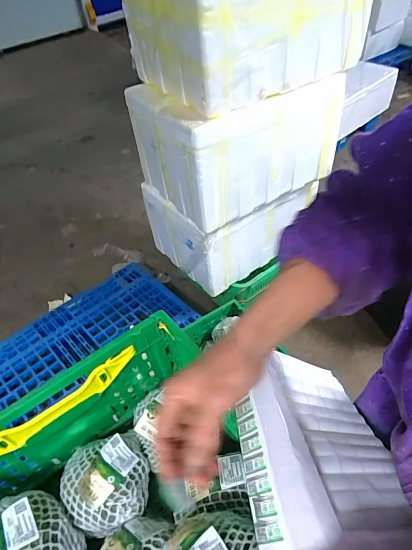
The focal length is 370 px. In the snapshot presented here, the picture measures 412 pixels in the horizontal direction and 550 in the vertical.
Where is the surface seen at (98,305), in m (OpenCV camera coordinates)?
(-0.517, 0.163, 1.800)

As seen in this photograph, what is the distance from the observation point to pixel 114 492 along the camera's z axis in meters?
0.481

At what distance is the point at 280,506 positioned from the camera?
12.43 inches

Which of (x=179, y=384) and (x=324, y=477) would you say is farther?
(x=324, y=477)

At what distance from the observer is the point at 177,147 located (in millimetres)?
1202

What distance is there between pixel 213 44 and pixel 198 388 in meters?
0.960

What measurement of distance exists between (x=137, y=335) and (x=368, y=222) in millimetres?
346

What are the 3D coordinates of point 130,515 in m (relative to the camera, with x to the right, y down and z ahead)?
(-0.105, 0.340, 0.488)

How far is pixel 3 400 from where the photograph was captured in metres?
1.476

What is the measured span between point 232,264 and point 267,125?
0.525m

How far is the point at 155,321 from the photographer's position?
1.790 ft

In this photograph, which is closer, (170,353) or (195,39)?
(170,353)

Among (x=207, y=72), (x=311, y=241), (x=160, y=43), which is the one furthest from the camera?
(x=160, y=43)

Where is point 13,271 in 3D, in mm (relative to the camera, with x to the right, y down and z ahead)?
(-1103, 0, 2183)

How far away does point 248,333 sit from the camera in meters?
0.313

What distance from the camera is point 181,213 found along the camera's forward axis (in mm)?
1404

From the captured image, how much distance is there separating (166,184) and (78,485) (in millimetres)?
1111

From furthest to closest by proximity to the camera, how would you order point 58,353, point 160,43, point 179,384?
point 58,353
point 160,43
point 179,384

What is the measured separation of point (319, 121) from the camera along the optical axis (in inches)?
53.16

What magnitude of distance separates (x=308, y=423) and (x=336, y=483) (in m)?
0.080

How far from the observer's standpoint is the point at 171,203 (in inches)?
56.47

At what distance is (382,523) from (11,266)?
7.271ft

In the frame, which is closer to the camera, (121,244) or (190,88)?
(190,88)
